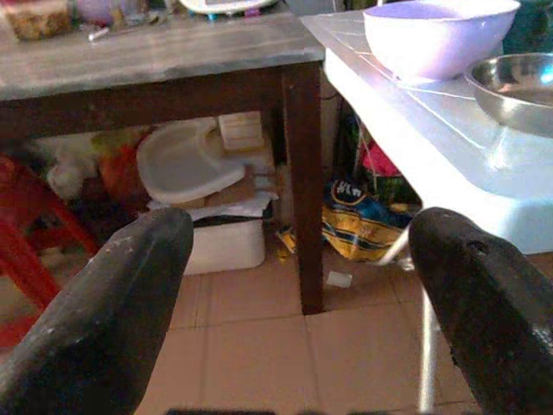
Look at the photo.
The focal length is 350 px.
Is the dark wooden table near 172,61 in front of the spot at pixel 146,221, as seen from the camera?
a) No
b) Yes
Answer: a
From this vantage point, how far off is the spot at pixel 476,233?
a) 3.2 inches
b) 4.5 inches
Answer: a
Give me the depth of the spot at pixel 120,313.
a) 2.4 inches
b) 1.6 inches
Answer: a
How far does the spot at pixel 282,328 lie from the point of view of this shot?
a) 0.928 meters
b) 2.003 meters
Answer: a
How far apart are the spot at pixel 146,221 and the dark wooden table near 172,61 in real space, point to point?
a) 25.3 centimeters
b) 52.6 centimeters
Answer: b
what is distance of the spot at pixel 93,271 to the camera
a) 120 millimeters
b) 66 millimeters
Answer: b
